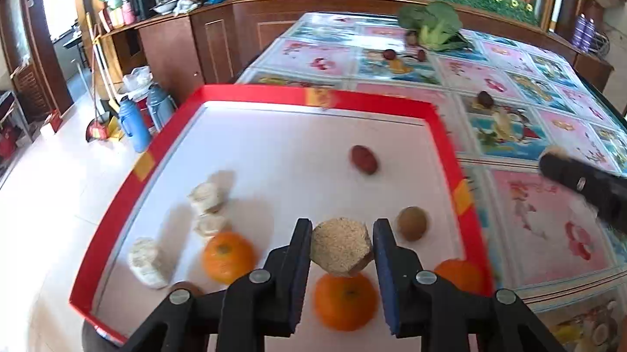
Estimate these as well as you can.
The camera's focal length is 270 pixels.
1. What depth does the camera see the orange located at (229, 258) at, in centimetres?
Approximately 13.0 centimetres.
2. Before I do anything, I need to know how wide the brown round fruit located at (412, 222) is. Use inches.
About 0.9 inches, judging by the image.
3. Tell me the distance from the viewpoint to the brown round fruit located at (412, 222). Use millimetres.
168 millimetres.
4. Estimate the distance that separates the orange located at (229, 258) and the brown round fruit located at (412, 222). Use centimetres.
The distance is about 11.6 centimetres.
